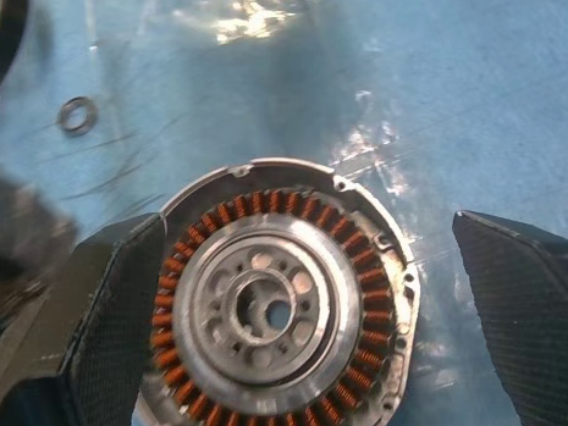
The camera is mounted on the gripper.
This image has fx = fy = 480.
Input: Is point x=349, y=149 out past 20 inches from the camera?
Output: Nope
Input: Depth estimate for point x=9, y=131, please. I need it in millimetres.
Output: 243 millimetres, roughly.
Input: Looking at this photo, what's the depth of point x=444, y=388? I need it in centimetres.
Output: Approximately 16.2 centimetres.
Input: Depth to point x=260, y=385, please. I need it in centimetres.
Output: 14.4 centimetres, roughly.
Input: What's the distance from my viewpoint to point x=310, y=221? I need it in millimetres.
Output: I'd estimate 158 millimetres.
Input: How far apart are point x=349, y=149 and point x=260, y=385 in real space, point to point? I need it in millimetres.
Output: Close to 97 millimetres.
